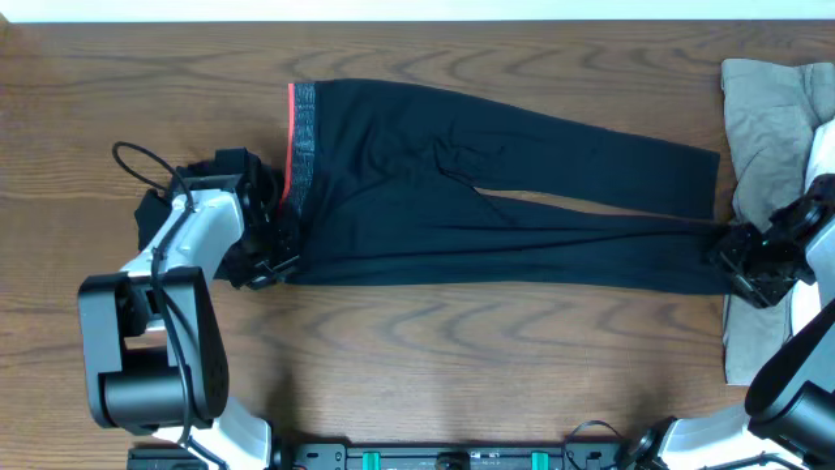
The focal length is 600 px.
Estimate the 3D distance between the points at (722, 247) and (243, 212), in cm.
61.2
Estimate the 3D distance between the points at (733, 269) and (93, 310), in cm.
74.5
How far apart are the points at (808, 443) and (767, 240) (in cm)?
35.3
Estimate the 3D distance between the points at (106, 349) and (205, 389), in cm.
8.2
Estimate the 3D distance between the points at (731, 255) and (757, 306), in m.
0.08
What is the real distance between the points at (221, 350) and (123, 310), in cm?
8.6
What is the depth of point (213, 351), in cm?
49.3
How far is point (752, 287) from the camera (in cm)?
78.2
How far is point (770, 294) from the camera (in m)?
0.78
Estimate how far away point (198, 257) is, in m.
0.53
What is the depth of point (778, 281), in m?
0.75
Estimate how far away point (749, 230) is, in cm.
79.6
